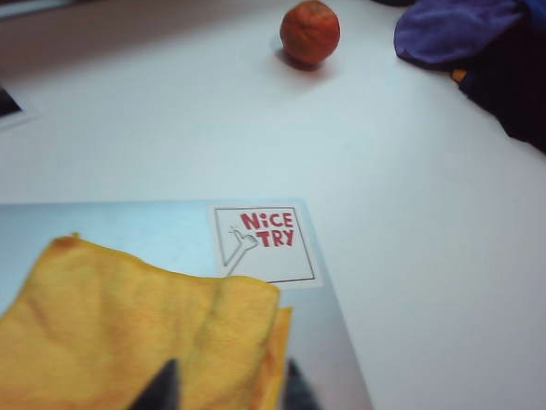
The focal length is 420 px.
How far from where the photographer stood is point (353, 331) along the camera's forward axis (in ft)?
1.19

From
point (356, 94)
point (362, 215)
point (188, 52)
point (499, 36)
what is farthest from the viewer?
point (499, 36)

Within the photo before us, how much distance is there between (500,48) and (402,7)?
0.736ft

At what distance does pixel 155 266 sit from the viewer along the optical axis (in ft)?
1.02

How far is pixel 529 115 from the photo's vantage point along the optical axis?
60.8cm

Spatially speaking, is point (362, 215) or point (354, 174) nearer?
point (362, 215)

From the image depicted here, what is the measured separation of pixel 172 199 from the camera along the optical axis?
394 millimetres

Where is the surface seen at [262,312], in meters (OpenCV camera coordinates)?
(-0.007, 0.071, 0.277)

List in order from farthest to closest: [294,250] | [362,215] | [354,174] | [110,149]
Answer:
[354,174]
[362,215]
[110,149]
[294,250]

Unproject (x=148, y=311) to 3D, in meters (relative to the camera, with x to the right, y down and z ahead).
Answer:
(-0.082, 0.071, 0.281)

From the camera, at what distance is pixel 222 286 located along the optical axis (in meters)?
0.29

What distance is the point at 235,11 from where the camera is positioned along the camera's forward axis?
2.028 feet

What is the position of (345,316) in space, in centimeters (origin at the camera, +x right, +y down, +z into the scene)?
(6.3, 9.7, 36.9)

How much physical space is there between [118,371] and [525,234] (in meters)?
0.46

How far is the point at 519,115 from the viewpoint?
24.17 inches

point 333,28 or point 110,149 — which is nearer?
point 110,149

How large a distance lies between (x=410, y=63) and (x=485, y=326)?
1.397ft

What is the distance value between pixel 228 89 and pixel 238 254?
0.24 meters

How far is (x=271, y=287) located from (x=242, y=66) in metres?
0.35

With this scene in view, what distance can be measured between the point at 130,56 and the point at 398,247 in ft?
1.22

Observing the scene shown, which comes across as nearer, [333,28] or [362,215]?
[362,215]

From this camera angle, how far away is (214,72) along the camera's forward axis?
523 mm

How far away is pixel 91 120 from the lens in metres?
0.43
